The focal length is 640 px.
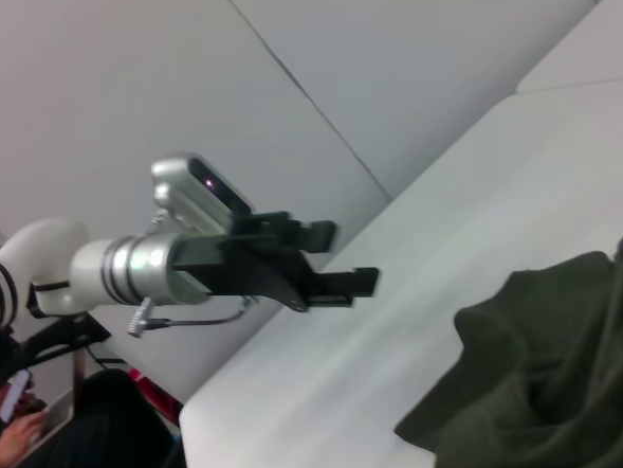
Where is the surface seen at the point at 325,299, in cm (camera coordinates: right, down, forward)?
(1.1, 5.3, 51.9)

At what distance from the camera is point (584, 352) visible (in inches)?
15.20

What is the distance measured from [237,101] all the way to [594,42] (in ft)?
1.52

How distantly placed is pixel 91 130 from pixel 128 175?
0.07m

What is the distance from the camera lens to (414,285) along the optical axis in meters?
0.64

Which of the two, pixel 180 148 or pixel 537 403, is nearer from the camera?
pixel 537 403

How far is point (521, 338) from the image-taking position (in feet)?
1.41

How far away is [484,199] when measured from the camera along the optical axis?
67.9cm

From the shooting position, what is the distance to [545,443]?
35.1 centimetres

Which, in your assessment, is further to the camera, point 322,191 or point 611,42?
point 322,191

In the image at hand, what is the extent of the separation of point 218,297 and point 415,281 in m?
0.35

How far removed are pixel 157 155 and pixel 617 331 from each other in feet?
2.11

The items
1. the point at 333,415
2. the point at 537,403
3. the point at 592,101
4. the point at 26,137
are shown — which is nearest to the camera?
the point at 537,403

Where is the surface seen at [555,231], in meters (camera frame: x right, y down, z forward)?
(0.202, -0.002, 0.533)

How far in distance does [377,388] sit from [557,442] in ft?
0.69

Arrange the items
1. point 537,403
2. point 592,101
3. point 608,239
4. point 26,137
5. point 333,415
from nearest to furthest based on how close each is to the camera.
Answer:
point 537,403 → point 608,239 → point 333,415 → point 592,101 → point 26,137

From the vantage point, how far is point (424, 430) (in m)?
0.43

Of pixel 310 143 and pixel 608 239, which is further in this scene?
pixel 310 143

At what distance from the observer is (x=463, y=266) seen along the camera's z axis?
598 mm

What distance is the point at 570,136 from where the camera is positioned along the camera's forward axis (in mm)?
654

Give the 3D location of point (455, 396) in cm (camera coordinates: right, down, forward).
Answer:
(9.7, 11.0, 43.5)

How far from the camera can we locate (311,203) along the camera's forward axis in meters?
0.94

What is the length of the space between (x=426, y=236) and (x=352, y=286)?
0.706ft
